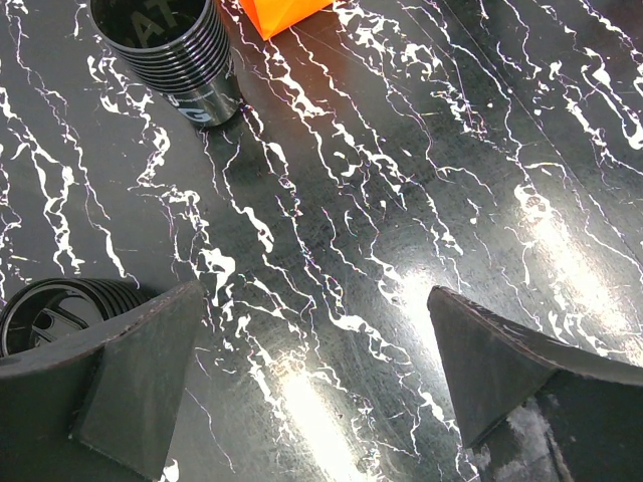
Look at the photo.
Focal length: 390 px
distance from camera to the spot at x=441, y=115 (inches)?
~16.0 in
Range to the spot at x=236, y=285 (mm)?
~387 mm
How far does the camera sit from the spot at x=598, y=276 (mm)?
~374 mm
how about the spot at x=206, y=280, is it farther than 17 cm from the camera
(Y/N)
Y
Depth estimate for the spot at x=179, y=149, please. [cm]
~41.3 cm
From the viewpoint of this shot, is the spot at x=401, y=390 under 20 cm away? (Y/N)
N
